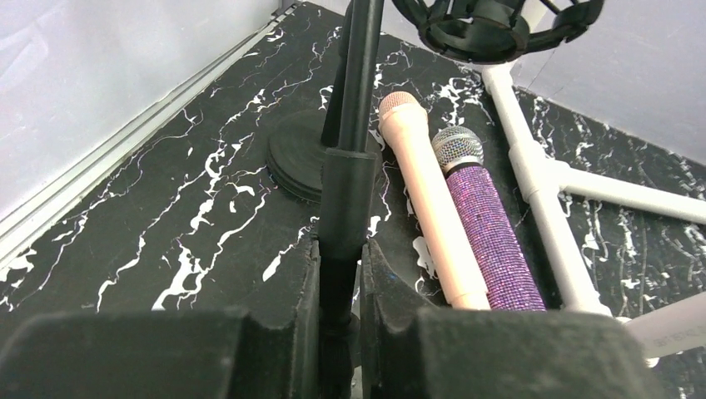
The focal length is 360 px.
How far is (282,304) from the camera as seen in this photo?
3.14 inches

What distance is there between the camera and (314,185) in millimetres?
302

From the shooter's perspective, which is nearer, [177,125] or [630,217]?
[177,125]

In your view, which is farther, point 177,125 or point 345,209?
point 177,125

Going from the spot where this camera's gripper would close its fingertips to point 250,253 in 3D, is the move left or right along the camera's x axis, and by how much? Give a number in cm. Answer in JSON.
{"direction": "left", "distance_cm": 6.9}

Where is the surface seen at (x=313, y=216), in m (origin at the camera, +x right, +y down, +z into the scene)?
(-0.027, 0.011, 0.300)

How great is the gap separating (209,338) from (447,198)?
28.7cm

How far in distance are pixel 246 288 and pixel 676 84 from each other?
1.939ft

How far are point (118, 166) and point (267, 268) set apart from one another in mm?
147

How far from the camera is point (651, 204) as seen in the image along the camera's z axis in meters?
0.40

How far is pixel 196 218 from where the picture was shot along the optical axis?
10.77 inches

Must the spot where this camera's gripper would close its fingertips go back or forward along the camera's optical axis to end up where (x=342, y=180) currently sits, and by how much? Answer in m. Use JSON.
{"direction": "back", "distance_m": 0.026}

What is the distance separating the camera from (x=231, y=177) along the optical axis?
0.998 ft

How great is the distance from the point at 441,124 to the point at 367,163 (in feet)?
1.07

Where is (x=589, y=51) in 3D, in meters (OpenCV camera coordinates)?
(0.324, -0.203, 0.475)

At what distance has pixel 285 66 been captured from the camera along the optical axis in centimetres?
41.9

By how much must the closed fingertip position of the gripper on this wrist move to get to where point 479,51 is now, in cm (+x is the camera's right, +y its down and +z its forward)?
(7.1, -9.7, 3.6)

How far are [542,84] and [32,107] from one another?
58.8 centimetres

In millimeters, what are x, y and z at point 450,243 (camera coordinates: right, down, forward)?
(81, 32, 281)

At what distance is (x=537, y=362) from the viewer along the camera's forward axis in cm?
3.1

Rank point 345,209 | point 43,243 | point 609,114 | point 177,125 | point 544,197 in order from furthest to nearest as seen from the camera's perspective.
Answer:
point 609,114 > point 544,197 > point 177,125 > point 43,243 > point 345,209

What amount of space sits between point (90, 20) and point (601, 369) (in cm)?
36.7

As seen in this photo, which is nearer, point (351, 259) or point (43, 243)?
point (351, 259)

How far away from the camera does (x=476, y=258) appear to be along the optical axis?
28.3 centimetres

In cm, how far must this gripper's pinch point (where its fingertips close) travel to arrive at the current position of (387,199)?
18.6

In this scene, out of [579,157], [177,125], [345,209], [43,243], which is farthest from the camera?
[579,157]

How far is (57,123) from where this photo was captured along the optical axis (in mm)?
287
